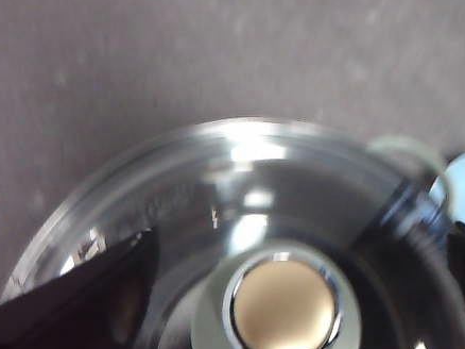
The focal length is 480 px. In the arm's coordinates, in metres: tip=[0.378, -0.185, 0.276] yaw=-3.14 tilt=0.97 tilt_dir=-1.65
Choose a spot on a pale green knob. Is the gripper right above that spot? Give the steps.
Pale green knob: pixel (281, 317)
Going straight down, the gripper lands at: (286, 330)
Error right in the image ≈ -0.001 m
Error up in the image ≈ 0.005 m
Image right, in the arm's axes = (cos(yaw), sin(yaw)) = (cos(-3.14), sin(-3.14)) = (-1.000, -0.002)
Image up, in the arm's axes = (-sin(yaw), cos(yaw)) = (0.002, -1.000)
Move = error right × image right + error up × image up = -0.001 × (-1.000, -0.002) + 0.005 × (0.002, -1.000) = (0.001, -0.005) m
Goal = tip + move = (0.378, -0.185) + (0.001, -0.005) = (0.379, -0.190) m
Length of the move = √(0.001² + (-0.005)²) = 0.005 m
Lined up (within 0.02 m)? 0.005 < 0.02, so yes
